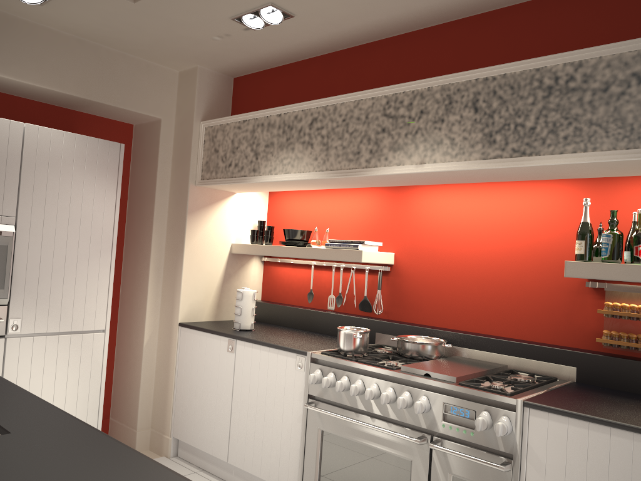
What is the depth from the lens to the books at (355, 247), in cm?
394.8
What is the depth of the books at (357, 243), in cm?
395.4
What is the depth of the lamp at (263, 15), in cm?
334.5
